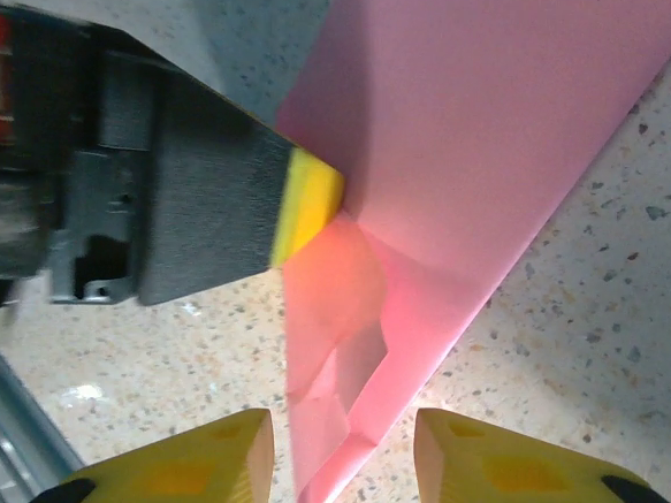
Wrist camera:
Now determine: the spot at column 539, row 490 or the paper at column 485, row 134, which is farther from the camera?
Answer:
The paper at column 485, row 134
